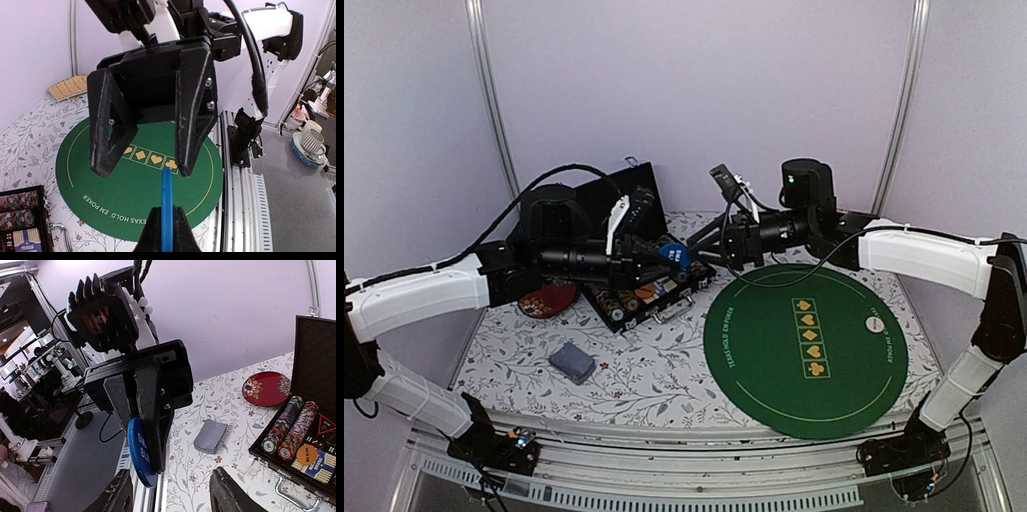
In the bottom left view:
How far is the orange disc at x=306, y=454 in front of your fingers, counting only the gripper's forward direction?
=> 123 mm
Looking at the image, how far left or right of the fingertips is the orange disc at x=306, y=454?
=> Right 281 mm
